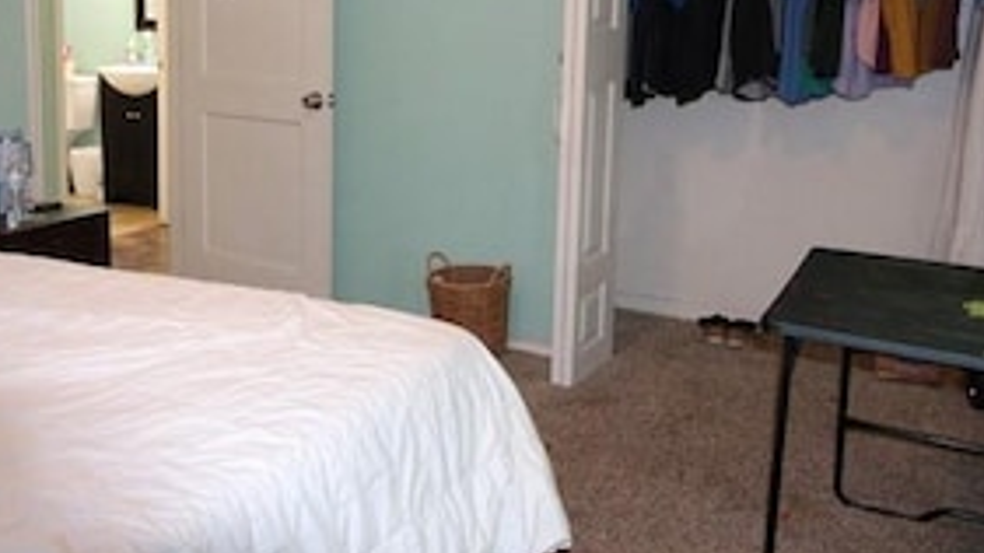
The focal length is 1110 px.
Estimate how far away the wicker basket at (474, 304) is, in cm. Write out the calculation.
Edge pixels: (498, 263), (498, 355)
True size ~ 30.9 cm
Size in the image = 355 - 263 = 92 px
Depth = focal length * true size / size in the image = 1110 * 30.9 / 92 = 372.8 cm
